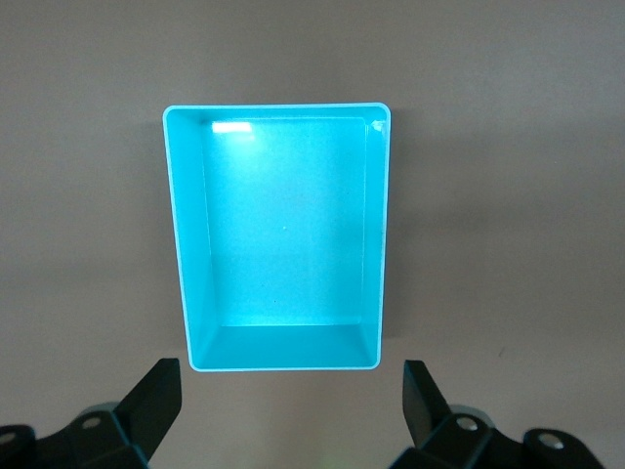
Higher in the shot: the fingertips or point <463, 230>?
Point <463, 230> is higher in the shot.
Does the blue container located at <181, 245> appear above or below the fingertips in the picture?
In the picture, the blue container located at <181, 245> is above the fingertips.
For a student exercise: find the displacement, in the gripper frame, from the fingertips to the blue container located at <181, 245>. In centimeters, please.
The three-part move needed to put the fingertips on the blue container located at <181, 245> is 14.7 cm to the left, 3.0 cm up and 28.0 cm forward.
